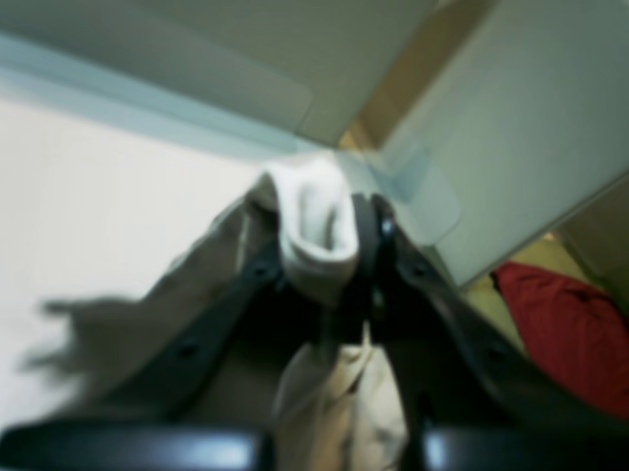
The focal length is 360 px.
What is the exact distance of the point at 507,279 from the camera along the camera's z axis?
0.73 m

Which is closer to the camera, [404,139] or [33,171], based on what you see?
[33,171]

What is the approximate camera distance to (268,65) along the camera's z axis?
56.6cm

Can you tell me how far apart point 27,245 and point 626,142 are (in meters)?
0.69

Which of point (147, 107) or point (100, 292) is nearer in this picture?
point (100, 292)

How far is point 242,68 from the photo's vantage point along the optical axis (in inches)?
22.07

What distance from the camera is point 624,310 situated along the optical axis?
3.527ft

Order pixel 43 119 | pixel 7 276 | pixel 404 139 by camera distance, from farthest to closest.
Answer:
1. pixel 404 139
2. pixel 43 119
3. pixel 7 276

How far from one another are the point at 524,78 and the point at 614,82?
4.98 inches

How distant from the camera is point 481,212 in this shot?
1.977ft

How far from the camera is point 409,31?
564 millimetres

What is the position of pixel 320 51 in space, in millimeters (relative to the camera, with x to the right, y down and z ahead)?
(10, -290, 563)

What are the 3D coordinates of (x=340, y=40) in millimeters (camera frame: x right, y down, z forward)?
(42, -305, 556)

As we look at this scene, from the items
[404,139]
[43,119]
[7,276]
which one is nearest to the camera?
[7,276]

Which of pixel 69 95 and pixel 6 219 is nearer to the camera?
pixel 6 219

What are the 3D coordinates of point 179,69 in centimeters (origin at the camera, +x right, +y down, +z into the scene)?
(-19.9, -24.6, 54.5)

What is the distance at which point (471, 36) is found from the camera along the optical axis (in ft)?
2.03

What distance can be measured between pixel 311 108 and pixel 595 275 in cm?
120.8

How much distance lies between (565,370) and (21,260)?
850 millimetres

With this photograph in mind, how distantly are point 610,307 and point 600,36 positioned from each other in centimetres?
88.7

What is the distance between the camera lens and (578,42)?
48.6 centimetres

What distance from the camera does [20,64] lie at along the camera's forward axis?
0.46 meters

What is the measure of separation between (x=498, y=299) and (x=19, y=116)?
30.41 inches
